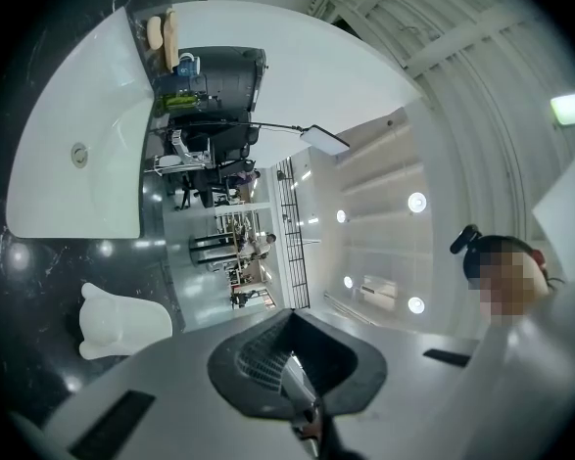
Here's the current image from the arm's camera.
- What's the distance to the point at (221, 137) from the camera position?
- 137.6 centimeters or so.
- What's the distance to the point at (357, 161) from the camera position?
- 568.3 centimeters or so.
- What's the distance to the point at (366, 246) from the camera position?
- 562.8 centimeters or so.
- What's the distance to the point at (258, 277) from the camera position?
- 703.8 centimeters or so.
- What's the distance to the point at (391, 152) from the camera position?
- 418.4 centimeters or so.
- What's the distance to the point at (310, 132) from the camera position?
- 113.4 centimeters or so.
